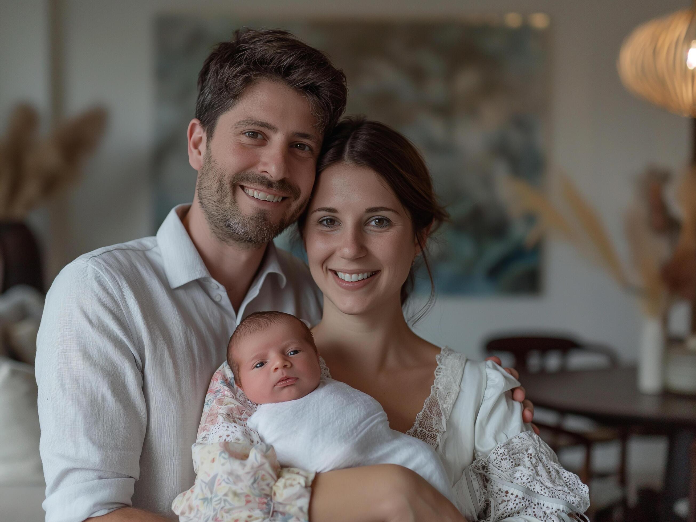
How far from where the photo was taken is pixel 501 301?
4.91 meters

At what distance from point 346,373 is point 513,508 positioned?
50cm

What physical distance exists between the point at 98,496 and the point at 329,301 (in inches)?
27.2

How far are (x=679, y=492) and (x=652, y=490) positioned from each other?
39cm

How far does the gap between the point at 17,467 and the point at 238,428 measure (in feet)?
4.14

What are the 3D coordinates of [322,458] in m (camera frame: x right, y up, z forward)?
(-0.05, -0.39, 1.34)

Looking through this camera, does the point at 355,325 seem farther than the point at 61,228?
No

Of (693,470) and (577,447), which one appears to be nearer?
(693,470)

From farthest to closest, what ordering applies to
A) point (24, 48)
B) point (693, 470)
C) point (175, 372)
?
point (24, 48), point (693, 470), point (175, 372)

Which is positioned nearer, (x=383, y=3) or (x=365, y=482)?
(x=365, y=482)

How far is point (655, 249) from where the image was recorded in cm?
358

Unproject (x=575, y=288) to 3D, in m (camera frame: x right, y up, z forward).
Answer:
(1.65, -0.20, 4.93)

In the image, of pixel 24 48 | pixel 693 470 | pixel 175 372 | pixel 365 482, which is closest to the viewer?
pixel 365 482

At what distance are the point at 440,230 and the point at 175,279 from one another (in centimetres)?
269

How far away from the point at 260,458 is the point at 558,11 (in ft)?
14.6

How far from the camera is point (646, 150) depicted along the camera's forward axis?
4.85 m

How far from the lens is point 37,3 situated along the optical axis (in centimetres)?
442

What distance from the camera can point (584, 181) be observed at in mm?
4881

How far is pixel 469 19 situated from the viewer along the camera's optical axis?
15.8ft

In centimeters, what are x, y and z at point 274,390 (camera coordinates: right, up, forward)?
(-16, -27, 143)

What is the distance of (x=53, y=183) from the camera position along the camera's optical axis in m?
4.39

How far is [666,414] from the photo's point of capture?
9.33 feet

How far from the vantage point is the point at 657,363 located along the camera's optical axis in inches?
127
